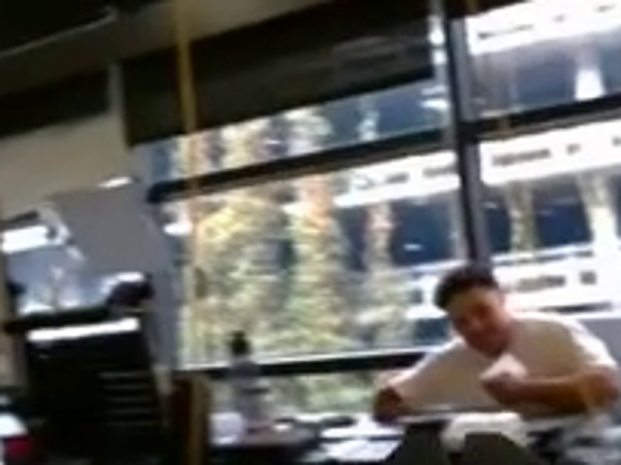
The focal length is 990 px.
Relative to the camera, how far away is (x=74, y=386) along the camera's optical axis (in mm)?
2664

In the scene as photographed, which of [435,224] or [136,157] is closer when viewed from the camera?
[435,224]

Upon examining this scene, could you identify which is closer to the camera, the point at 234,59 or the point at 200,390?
the point at 200,390

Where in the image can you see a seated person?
(494, 368)

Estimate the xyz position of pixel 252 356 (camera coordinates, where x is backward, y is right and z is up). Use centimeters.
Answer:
(-366.8, -21.2, -46.2)

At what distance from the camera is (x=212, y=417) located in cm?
258.8

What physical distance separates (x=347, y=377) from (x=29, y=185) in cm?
177.9

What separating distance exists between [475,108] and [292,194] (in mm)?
776

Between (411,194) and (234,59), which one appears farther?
(234,59)

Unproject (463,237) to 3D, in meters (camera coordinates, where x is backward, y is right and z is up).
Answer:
(-3.494, 0.543, -0.020)

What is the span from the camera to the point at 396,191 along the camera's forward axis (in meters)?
3.622

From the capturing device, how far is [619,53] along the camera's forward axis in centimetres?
329.4

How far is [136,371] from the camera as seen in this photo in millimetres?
2577

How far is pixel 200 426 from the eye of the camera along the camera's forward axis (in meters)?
2.533

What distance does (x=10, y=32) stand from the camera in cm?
450.9

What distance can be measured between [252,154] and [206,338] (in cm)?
75.0

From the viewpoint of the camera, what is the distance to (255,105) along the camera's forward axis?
12.824 feet

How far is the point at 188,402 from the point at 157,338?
18.6 cm
